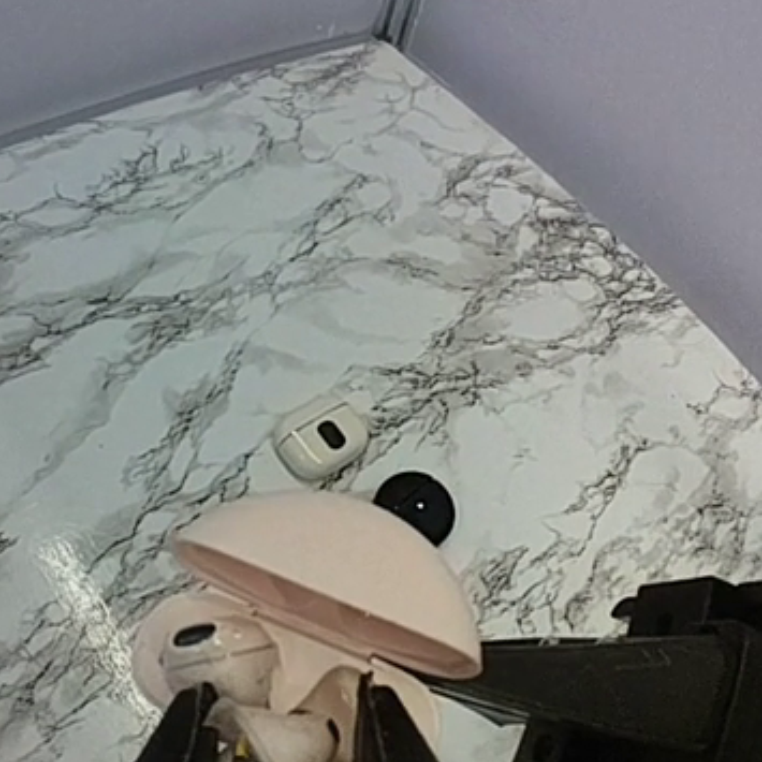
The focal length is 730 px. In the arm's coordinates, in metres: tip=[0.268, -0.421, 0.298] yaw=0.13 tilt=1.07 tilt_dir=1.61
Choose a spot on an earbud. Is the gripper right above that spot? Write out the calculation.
Earbud: at (230, 655)
Where the gripper would land: (283, 722)
Gap right in the image ≈ -0.009 m
Gap up in the image ≈ 0.009 m
Image right, in the arm's axes = (cos(yaw), sin(yaw)) = (cos(0.13), sin(0.13)) = (0.992, 0.130)
Image up, in the arm's axes = (-sin(yaw), cos(yaw)) = (-0.130, 0.992)
Move = gap right · image right + gap up · image up = -0.009 · (0.992, 0.130) + 0.009 · (-0.130, 0.992) = (-0.010, 0.008) m
Target = tip + move = (0.268, -0.421) + (-0.010, 0.008) = (0.258, -0.413) m
Distance to move = √((-0.010)² + 0.008²) = 0.013 m
Lined up (within 0.02 m)? 0.013 < 0.02, so yes
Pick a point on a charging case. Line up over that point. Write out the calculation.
Charging case: at (348, 591)
Where the gripper would land: (283, 722)
Gap right in the image ≈ 0.006 m
Gap up in the image ≈ 0.016 m
Image right, in the arm's axes = (cos(yaw), sin(yaw)) = (cos(0.13), sin(0.13)) = (0.992, 0.130)
Image up, in the arm's axes = (-sin(yaw), cos(yaw)) = (-0.130, 0.992)
Move = gap right · image right + gap up · image up = 0.006 · (0.992, 0.130) + 0.016 · (-0.130, 0.992) = (0.004, 0.017) m
Target = tip + move = (0.268, -0.421) + (0.004, 0.017) = (0.272, -0.404) m
Distance to move = √(0.004² + 0.017²) = 0.017 m
Already lined up (within 0.02 m)? 0.017 < 0.02, so yes
